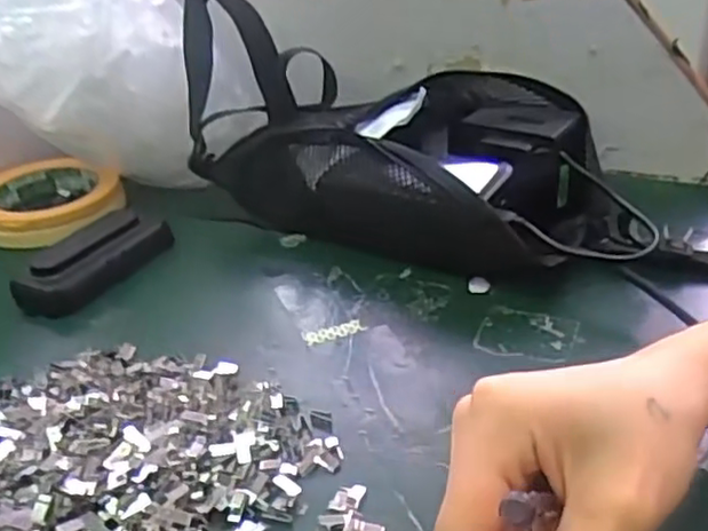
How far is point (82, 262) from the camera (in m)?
0.485
